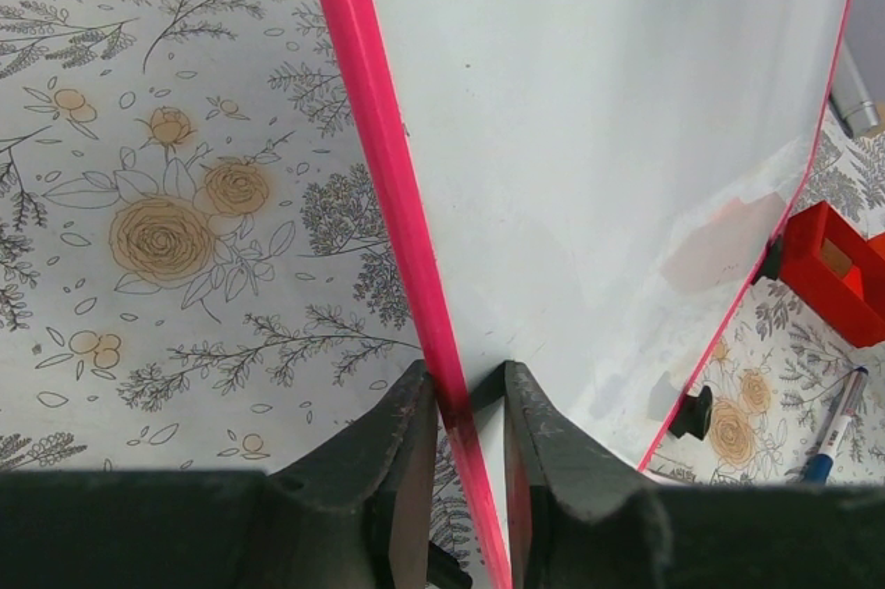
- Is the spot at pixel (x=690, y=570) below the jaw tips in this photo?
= yes
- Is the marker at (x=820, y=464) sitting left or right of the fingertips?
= right
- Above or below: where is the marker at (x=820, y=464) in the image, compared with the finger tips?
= below
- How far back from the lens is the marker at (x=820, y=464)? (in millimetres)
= 381
